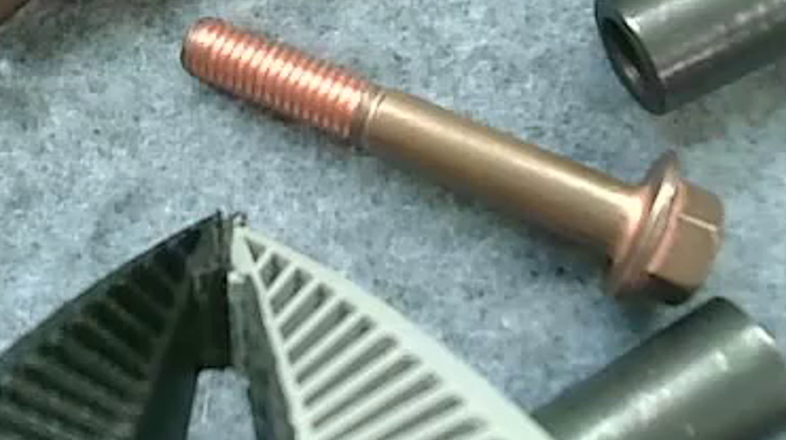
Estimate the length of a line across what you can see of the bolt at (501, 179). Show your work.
Actual size ≈ 6.5 cm
Edge pixels: (253, 105), (720, 245)
Size in the image = sqrt((720 - 253)^2 + (245 - 105)^2) = 488 px
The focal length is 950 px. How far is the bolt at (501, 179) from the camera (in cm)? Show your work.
Distance = focal length * actual size / size in the image = 950 * 6.5 / 488 = 12.7 cm
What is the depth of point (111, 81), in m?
0.147
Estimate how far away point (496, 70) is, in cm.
13.9
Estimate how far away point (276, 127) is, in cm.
14.2
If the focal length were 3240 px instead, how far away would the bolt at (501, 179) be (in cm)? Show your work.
Distance = focal length * actual size / size in the image = 3240 * 6.5 / 488 = 43.2 cm
